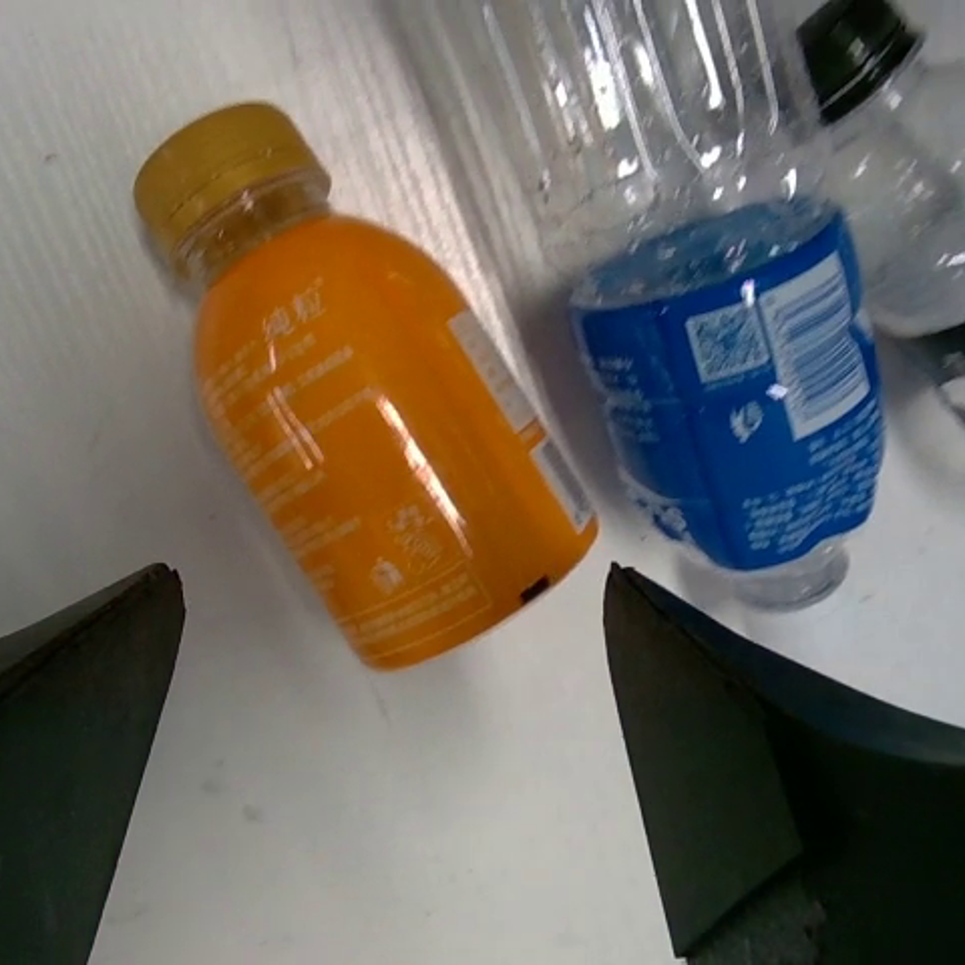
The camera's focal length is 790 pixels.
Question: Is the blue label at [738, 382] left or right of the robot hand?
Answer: Looks like right.

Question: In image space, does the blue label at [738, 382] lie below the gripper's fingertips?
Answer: No.

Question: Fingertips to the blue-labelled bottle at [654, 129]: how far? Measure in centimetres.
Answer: Around 10.8 centimetres, I'd say.

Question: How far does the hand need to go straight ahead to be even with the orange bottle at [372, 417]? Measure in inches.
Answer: 0.9 inches from the fingertips.

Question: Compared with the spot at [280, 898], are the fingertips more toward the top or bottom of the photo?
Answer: The fingertips are nearer the top of the photo than the spot at [280, 898].

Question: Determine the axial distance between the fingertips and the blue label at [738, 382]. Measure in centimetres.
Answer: Around 3.8 centimetres forward.

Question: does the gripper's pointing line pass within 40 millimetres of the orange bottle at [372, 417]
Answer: Yes.

